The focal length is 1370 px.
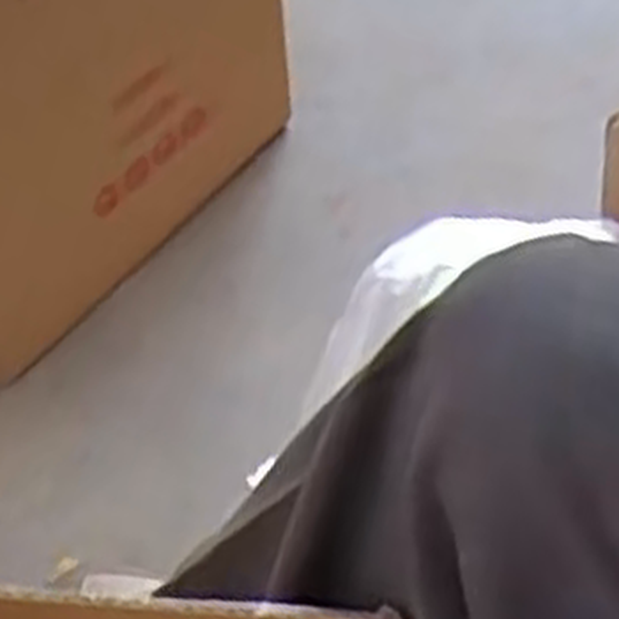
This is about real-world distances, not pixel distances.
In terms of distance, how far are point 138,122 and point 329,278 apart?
20.5 centimetres

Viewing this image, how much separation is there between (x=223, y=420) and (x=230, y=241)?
0.183 meters

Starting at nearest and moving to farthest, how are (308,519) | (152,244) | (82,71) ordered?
1. (308,519)
2. (82,71)
3. (152,244)

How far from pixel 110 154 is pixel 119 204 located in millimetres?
41

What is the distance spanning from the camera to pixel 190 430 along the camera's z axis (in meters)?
0.954

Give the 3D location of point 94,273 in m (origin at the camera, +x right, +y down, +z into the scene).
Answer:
(-0.160, -0.027, 1.016)

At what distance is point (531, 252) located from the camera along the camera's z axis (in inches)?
16.47

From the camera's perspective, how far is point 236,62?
3.401ft

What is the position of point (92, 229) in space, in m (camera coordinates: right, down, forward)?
(-0.158, -0.058, 0.996)

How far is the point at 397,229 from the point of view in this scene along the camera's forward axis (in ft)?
3.751

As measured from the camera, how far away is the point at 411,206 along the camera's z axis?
115.7cm

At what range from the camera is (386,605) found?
50.4cm

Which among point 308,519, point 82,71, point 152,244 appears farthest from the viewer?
point 152,244

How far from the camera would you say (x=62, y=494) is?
934mm

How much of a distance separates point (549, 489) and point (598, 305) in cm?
5.5

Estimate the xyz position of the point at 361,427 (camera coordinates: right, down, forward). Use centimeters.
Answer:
(1.7, 3.9, 46.0)

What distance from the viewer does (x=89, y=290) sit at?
40.16 inches

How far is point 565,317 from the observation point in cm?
39.8

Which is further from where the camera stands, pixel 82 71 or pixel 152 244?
pixel 152 244

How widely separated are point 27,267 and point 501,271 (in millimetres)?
606

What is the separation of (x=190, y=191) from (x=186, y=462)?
229mm

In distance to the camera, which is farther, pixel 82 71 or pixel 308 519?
pixel 82 71

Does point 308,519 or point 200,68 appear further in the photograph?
point 200,68
